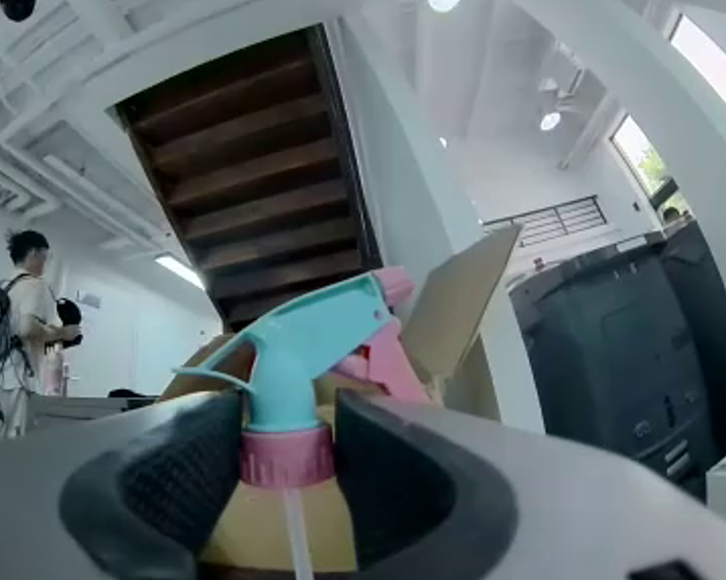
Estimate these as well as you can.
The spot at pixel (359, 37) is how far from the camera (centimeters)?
101.9
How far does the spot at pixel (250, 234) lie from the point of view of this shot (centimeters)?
194.6
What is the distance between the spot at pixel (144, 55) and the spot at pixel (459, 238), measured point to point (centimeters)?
154.6
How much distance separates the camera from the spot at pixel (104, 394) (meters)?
2.181
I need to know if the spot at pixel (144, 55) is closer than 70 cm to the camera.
nope
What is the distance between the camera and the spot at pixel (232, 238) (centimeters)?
193.7
